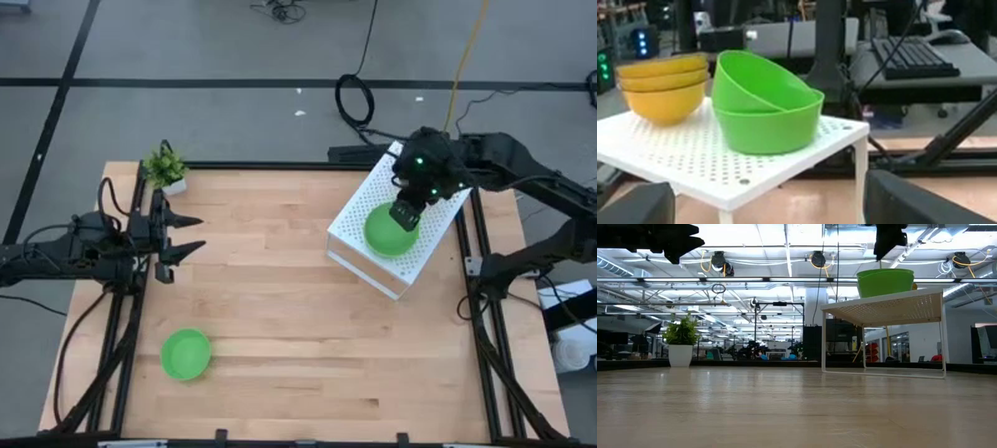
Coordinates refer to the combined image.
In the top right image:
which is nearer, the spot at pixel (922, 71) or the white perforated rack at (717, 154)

white perforated rack at (717, 154)

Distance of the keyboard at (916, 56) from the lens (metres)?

1.200

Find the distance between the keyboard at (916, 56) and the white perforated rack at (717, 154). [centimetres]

81.5

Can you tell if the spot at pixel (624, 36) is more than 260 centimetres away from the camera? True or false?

true

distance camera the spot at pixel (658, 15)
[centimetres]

485.8

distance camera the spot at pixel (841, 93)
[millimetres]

767

